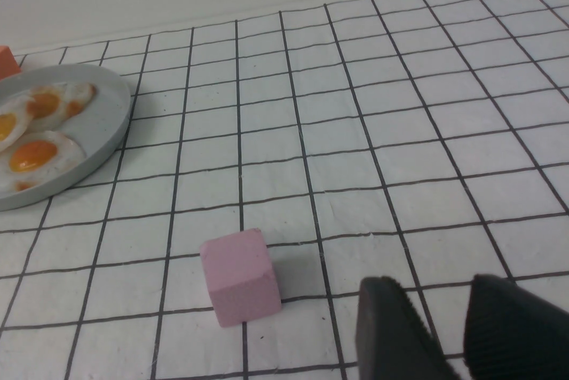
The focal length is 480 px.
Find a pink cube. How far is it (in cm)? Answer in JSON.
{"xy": [240, 275], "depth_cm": 24.3}
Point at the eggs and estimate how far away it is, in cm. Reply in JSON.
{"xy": [14, 139], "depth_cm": 40.2}
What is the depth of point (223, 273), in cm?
24.6
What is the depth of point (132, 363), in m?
0.260
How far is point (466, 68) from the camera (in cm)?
39.6
